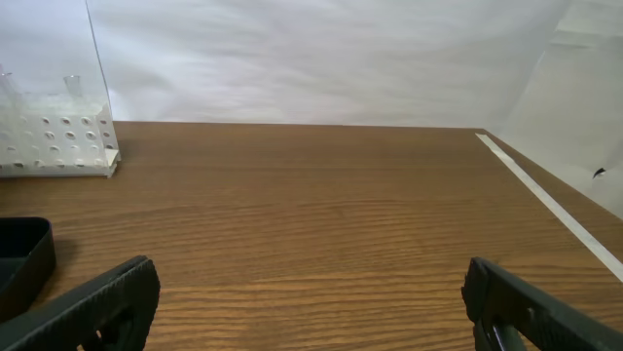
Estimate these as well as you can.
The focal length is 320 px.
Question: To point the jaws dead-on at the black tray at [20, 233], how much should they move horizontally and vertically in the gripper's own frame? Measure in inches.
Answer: left by 10.4 inches and down by 4.2 inches

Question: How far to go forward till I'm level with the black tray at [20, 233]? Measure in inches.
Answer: 5.9 inches

